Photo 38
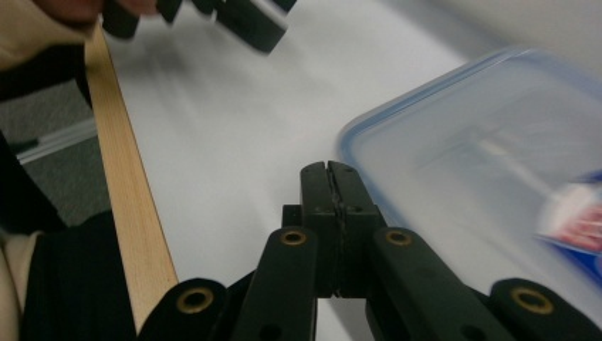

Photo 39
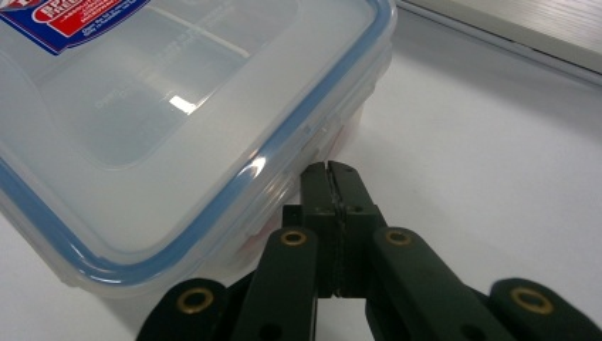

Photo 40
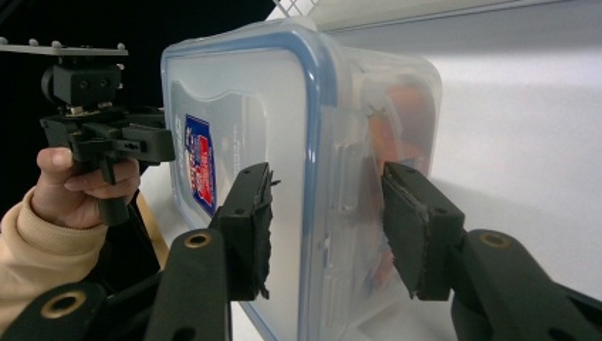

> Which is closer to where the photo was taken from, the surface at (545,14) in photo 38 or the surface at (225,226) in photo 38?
surface at (225,226) in photo 38
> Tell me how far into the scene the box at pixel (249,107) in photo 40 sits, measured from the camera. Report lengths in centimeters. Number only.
13.5
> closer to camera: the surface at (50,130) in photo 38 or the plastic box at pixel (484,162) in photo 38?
plastic box at pixel (484,162) in photo 38
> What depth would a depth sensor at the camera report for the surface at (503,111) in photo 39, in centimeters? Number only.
16.3
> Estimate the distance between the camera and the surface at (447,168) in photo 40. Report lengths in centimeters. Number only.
17.8
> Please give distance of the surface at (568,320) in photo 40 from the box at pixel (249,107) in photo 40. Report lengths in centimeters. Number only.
11.9
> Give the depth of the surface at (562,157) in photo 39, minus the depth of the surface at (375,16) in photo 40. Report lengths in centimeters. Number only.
-14.5
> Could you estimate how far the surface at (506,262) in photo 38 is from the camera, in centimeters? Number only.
16.5
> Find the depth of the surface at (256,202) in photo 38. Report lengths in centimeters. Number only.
18.9
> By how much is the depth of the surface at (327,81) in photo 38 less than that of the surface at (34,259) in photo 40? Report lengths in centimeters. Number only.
7.0
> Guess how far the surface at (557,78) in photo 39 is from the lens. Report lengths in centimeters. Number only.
17.0
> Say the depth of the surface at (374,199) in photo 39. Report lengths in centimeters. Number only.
14.7
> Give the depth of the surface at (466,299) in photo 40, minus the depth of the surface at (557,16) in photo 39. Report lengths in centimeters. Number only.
-10.6
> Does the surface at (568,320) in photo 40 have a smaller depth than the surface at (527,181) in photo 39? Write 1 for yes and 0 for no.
1
